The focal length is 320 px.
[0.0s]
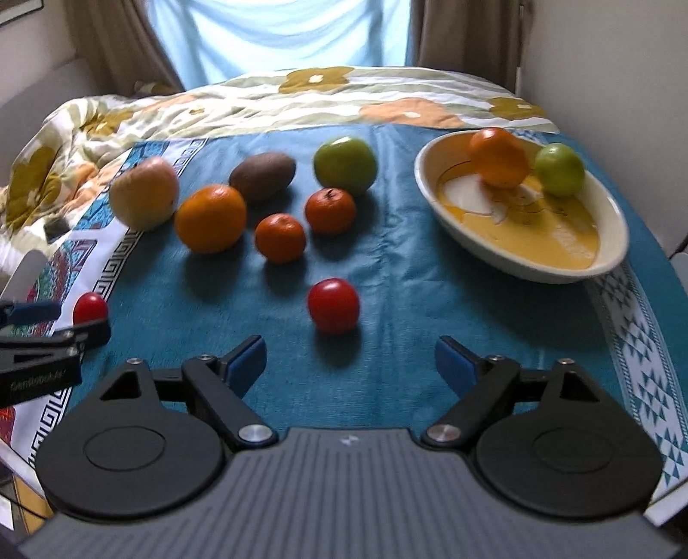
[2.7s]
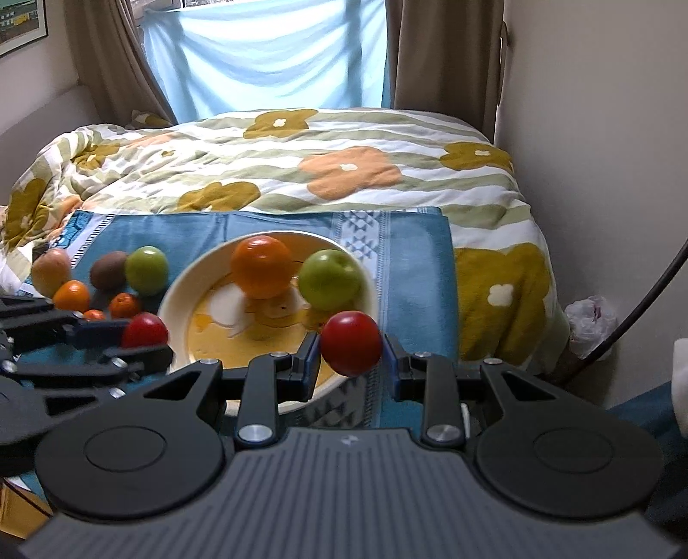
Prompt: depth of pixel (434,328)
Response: 279 mm.

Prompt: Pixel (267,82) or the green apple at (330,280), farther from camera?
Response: Pixel (267,82).

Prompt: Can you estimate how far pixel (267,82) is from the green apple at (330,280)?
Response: 1553 mm.

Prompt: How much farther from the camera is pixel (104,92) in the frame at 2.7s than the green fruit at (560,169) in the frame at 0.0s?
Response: 1029 mm.

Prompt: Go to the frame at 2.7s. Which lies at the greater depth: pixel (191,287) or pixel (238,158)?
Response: Pixel (238,158).

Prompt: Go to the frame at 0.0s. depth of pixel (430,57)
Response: 1235 mm.

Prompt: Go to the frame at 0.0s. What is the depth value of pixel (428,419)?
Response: 153 mm.

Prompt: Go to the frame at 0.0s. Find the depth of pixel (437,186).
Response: 279 mm.

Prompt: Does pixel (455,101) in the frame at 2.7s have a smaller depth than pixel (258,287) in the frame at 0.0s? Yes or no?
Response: No.

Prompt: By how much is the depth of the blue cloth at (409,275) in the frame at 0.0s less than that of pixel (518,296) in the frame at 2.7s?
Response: 309 mm.

